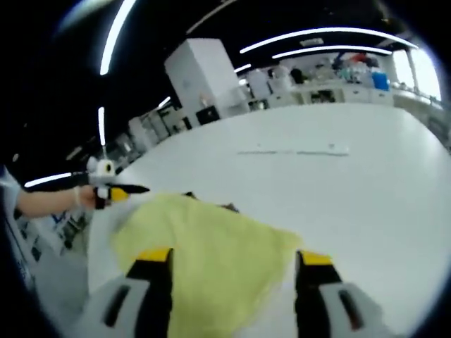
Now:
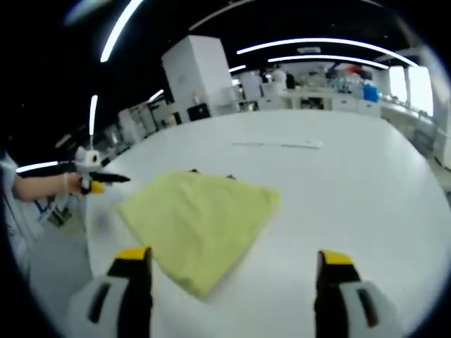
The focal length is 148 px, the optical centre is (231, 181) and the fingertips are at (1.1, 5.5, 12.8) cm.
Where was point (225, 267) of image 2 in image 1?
out of view
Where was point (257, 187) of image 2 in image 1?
[266, 226]
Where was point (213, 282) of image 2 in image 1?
out of view
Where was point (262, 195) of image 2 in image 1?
[273, 237]
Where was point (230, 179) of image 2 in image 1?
[230, 211]
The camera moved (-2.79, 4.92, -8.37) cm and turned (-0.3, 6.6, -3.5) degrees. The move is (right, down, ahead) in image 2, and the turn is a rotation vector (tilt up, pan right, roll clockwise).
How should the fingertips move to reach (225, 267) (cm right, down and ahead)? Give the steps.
In image 1: out of view, so can't triangulate
Depth ≈ 15.2 cm
Right of the camera ≈ -0.7 cm
Down from the camera ≈ 10.0 cm
Offset = (right, down, depth) − fingertips = (-0.7, 10.0, 15.2) − (1.1, 5.5, 12.8) = (-1.8, 4.5, 2.4) cm
Between the fingers? no
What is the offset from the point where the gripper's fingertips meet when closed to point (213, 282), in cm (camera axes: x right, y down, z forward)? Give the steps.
In image 1: out of view, so can't triangulate
Depth ≈ 14.0 cm
Right of the camera ≈ -2.1 cm
Down from the camera ≈ 11.6 cm
Offset = (right, down, depth) − fingertips = (-2.1, 11.6, 14.0) − (1.1, 5.5, 12.8) = (-3.2, 6.1, 1.2) cm
Between the fingers? no
